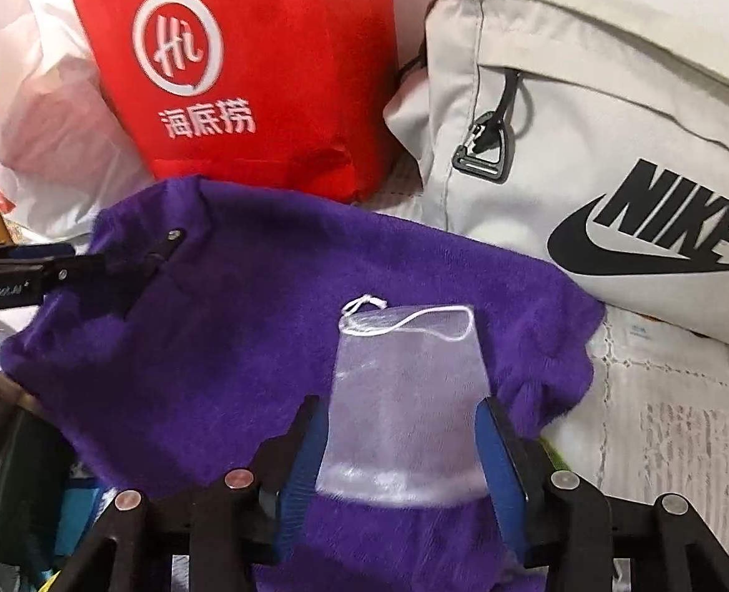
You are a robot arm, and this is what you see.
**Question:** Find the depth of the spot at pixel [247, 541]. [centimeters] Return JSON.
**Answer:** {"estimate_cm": 6}

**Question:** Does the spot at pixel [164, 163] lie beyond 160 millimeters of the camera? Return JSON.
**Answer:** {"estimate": true}

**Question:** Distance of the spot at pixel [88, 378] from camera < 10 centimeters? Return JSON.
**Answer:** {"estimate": false}

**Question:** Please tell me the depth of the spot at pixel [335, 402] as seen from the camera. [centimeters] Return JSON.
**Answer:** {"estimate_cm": 20}

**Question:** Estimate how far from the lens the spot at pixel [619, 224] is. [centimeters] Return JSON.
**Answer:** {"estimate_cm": 17}

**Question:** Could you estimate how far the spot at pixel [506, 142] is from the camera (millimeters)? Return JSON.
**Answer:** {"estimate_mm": 183}

